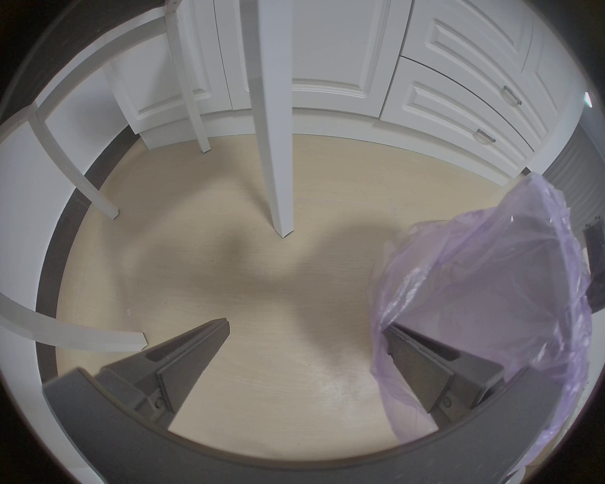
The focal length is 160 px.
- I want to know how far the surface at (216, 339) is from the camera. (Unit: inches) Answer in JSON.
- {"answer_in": 3.1}
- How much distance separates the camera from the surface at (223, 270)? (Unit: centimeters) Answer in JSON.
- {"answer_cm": 25.5}
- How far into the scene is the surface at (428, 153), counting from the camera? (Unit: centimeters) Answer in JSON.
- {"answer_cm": 42.8}
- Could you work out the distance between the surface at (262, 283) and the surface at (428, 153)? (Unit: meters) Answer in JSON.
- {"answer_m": 0.642}
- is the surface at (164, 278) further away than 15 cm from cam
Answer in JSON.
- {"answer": true}
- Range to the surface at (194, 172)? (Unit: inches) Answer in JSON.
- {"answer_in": 14.0}
